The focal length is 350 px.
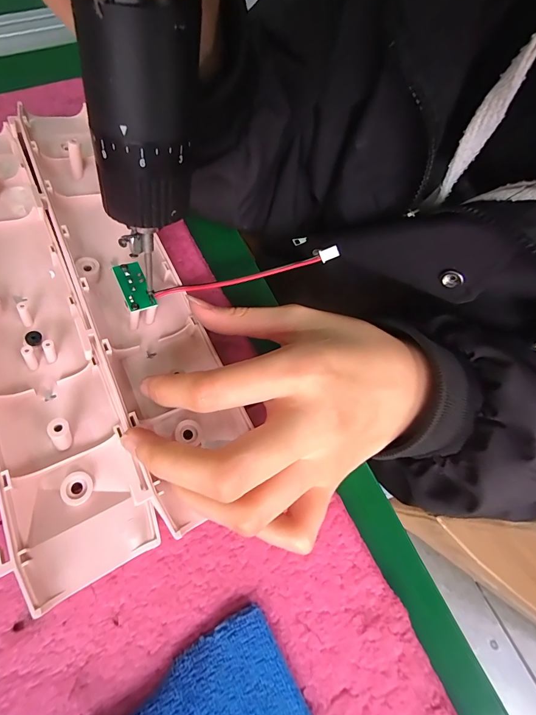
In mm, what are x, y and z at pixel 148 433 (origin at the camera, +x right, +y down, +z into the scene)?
(-47, 27, 130)

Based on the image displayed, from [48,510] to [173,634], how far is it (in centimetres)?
7.0

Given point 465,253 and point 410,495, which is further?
point 410,495

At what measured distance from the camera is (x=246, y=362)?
0.455ft

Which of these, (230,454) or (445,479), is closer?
(230,454)

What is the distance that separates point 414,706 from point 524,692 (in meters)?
1.086

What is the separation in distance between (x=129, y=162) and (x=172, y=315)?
0.095m

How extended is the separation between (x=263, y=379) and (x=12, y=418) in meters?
0.120

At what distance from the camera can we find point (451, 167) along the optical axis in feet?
0.623

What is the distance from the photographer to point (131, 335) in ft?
0.583

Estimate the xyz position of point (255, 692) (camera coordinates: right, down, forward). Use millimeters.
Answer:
(-8, 117, 143)

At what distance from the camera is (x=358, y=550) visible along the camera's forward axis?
17.2cm

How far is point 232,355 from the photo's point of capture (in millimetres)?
191

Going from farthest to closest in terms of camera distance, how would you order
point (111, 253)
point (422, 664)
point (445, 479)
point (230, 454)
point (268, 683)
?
1. point (445, 479)
2. point (111, 253)
3. point (422, 664)
4. point (268, 683)
5. point (230, 454)

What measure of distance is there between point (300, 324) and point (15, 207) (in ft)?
0.664

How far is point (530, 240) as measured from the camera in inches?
6.46

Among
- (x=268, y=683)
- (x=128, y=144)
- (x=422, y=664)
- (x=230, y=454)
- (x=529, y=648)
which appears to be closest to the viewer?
(x=128, y=144)

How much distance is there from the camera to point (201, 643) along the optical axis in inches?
5.70

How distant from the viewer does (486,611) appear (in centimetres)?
98.4

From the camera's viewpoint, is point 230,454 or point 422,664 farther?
point 422,664

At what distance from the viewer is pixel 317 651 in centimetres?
15.6

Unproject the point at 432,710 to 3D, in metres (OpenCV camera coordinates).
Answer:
(0.057, 0.128, 0.160)

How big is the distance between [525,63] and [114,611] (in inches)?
10.65
